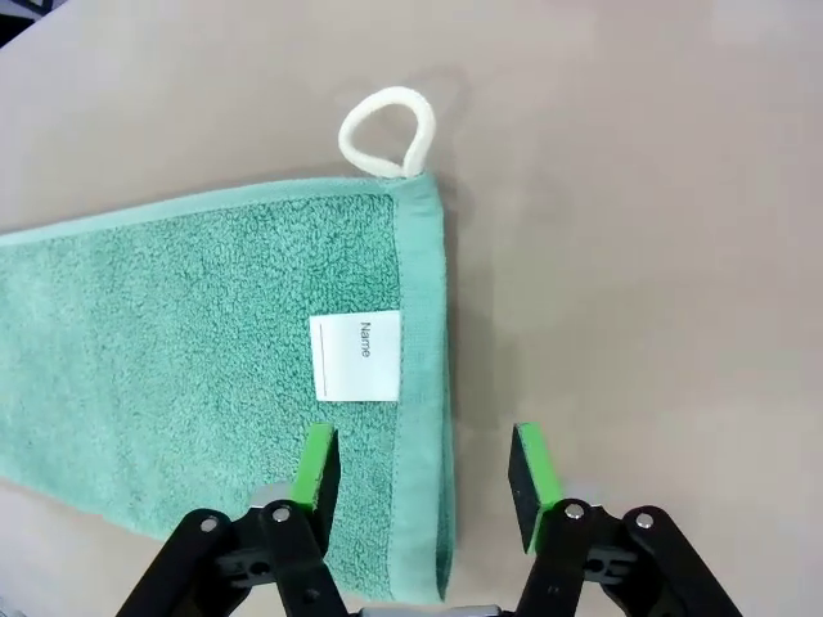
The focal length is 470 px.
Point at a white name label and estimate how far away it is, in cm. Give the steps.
Location: (358, 356)
Endpoints: (355, 314), (355, 401)
Span in pixels = 401 − 314 = 87 px
Physical span ≈ 3.3 cm
Depth = focal length × physical span ÷ span in pixels = 470 × 3.3 ÷ 87 = 17.8 cm
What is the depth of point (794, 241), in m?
0.132
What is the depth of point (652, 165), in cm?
14.0
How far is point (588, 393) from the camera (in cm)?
16.1
